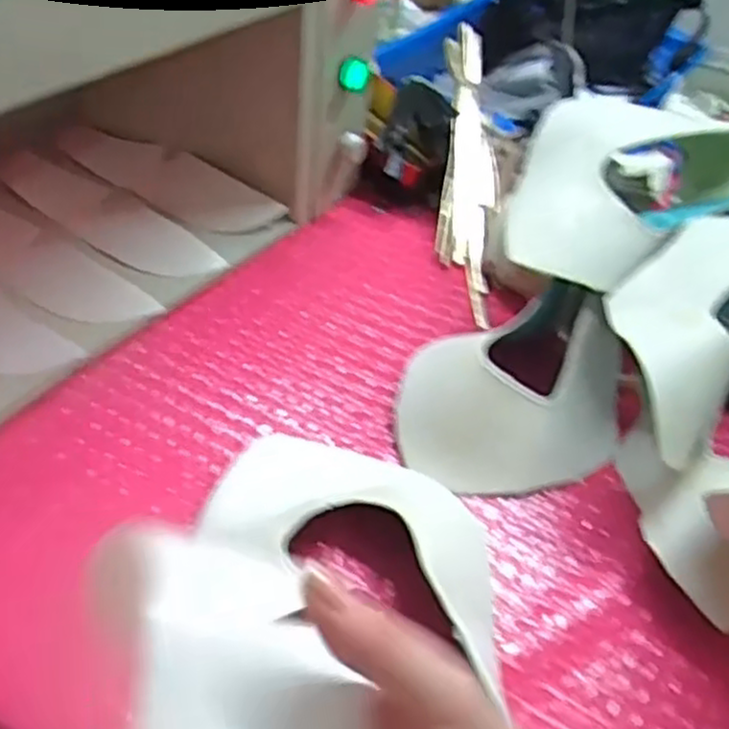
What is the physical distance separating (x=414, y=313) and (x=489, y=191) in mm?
183

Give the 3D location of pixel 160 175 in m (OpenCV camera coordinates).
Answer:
(-0.210, -0.195, 0.781)

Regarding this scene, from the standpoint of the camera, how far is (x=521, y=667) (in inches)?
17.18

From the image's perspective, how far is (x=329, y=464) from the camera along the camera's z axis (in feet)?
1.66

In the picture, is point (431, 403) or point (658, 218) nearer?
point (431, 403)

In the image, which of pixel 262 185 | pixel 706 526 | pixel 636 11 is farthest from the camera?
pixel 636 11

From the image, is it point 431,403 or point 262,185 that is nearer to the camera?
point 431,403

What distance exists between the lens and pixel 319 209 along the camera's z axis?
2.550 feet

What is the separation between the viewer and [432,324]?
2.138 feet

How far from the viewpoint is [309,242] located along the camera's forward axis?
0.74 m

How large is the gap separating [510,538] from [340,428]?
14.5 centimetres

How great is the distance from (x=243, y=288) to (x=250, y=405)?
14.6 centimetres

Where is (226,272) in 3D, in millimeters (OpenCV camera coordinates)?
(-123, -82, 676)

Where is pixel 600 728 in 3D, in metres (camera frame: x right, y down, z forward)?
(0.130, 0.199, 0.416)

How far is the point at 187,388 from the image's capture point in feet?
1.89

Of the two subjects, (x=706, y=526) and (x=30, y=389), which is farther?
(x=30, y=389)

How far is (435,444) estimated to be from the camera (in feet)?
1.80

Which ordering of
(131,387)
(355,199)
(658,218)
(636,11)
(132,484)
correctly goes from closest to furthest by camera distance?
(132,484) → (131,387) → (658,218) → (355,199) → (636,11)

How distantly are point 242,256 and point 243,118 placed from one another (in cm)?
12.5

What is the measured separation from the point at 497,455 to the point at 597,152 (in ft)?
0.89

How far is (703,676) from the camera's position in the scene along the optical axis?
0.44 meters

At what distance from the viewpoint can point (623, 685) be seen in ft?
1.43

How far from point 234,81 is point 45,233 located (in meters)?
0.21
